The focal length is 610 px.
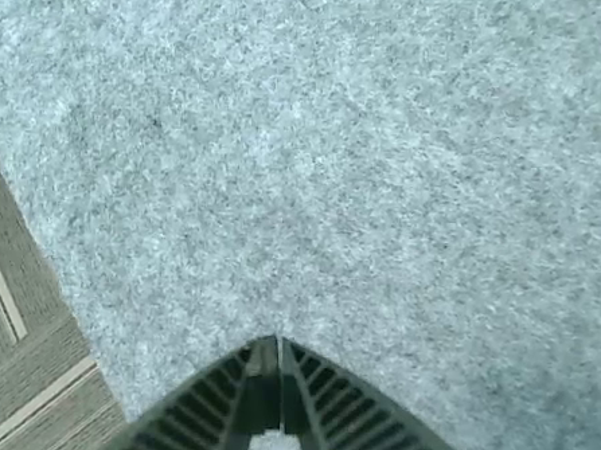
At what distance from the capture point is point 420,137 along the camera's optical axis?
21.9 centimetres

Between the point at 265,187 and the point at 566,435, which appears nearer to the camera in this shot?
the point at 566,435

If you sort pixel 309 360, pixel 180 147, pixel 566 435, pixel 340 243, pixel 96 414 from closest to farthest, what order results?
pixel 309 360
pixel 566 435
pixel 340 243
pixel 180 147
pixel 96 414

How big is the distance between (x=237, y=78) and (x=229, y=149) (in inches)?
1.24

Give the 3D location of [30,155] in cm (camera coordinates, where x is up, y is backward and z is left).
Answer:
(3.2, -28.5, 12.4)

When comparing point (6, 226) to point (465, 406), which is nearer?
point (465, 406)

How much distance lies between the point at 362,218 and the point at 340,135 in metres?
0.035

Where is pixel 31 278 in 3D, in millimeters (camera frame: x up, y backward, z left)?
(-105, -1187, 520)

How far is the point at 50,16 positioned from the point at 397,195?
7.97 inches

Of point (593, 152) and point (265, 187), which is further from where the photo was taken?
point (265, 187)

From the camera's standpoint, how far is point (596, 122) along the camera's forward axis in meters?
0.198

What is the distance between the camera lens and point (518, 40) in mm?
215

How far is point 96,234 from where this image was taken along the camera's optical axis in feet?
0.847

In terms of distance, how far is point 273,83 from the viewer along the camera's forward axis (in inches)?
9.76

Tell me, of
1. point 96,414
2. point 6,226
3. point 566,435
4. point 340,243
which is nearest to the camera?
point 566,435

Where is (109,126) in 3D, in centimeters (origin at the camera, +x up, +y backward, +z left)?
(4.3, -27.2, 8.4)

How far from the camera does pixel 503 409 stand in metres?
0.185

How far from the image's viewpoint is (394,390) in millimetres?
199

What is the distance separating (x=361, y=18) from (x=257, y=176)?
0.074 metres

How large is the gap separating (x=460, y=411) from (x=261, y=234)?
96 millimetres

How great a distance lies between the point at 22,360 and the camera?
3.746 ft

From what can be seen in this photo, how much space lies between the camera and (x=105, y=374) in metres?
0.240

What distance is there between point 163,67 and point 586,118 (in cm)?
17.3
